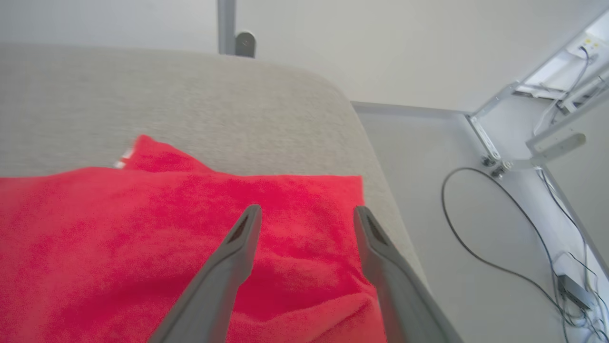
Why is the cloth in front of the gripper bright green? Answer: The cloth isn't green; it is a bright pinkish red.
I'm trying to figure out if the spot seen at 227,24 or point 236,124 is closer to the camera. Which? Answer: The nearer one is point 236,124.
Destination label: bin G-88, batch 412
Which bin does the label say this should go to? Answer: Bin G-88
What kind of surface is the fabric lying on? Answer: A greyish tabletop with a rounded corner
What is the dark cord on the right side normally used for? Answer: A cord like that normally carries electrical power or signals to a device.
